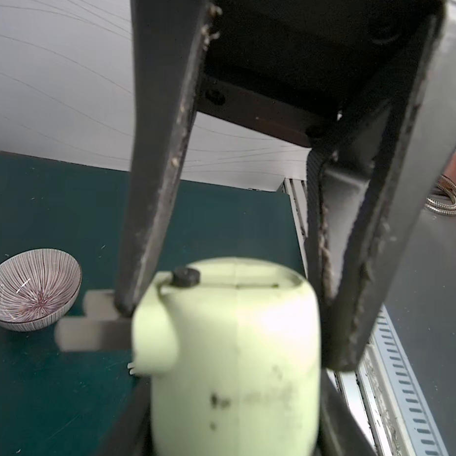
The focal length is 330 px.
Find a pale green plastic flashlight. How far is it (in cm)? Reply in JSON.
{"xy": [236, 393], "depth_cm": 6.2}
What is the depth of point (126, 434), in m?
0.07
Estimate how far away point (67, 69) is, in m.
0.69
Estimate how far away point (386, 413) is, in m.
0.42
